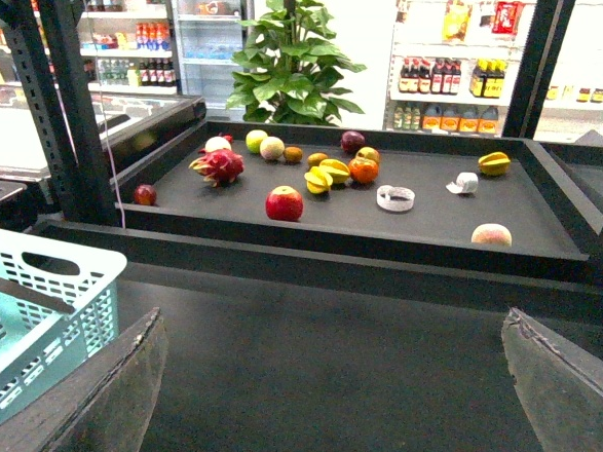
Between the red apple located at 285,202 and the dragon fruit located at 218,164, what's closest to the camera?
The red apple is nearer the lens.
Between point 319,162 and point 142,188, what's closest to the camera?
Point 142,188 is nearer the lens.
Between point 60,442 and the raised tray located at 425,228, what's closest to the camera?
Point 60,442 is nearer the lens.
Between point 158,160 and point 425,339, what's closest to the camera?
Point 425,339 is nearer the lens.
